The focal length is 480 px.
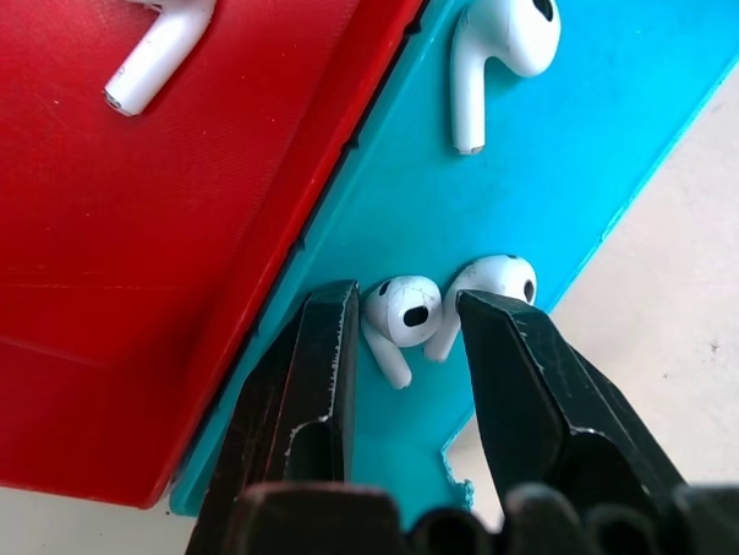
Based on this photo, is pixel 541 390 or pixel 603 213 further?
pixel 603 213

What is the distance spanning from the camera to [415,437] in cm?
12.4

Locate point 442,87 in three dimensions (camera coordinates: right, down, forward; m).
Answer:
(0.014, -0.037, 0.092)

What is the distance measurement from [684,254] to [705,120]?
37 millimetres

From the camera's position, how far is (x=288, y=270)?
7.9 cm

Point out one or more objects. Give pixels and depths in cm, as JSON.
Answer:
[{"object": "teal tray", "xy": [597, 136], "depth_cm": 10.7}]

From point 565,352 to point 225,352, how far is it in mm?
54

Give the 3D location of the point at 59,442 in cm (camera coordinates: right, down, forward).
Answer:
(-5.9, 3.1, 9.2)

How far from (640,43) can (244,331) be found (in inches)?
3.94

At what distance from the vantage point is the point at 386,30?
0.07m

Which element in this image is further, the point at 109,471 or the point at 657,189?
the point at 657,189

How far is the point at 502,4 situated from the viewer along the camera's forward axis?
7.8cm

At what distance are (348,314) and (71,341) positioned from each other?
6.7 cm

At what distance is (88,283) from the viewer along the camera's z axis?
102 mm

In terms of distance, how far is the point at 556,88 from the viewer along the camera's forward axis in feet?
0.33

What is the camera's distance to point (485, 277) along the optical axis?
0.11 meters

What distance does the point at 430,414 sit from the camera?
121mm

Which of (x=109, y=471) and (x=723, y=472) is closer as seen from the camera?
(x=109, y=471)
